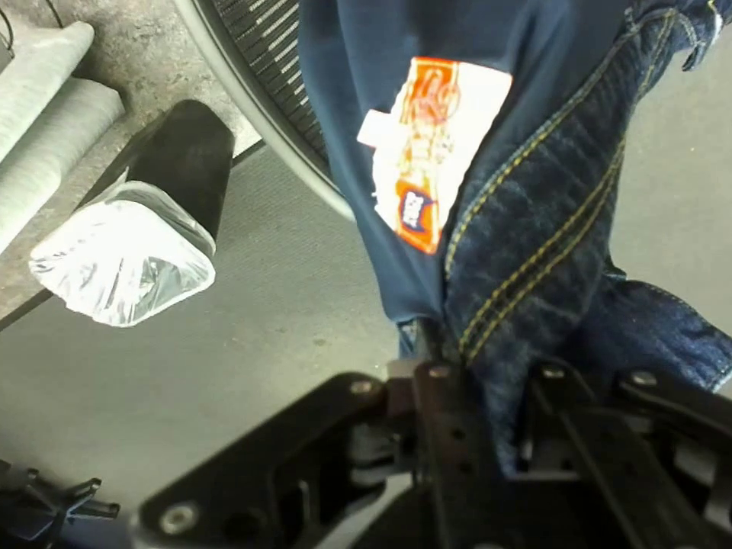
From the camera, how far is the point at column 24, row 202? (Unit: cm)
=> Looks like 111.9 cm.
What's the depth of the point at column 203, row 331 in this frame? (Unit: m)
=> Depth: 2.417 m.
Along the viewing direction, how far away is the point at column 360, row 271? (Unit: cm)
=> About 210.3 cm.
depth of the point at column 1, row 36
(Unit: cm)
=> Estimated at 139.9 cm.
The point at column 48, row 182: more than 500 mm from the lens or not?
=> yes
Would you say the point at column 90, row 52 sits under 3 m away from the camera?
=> yes
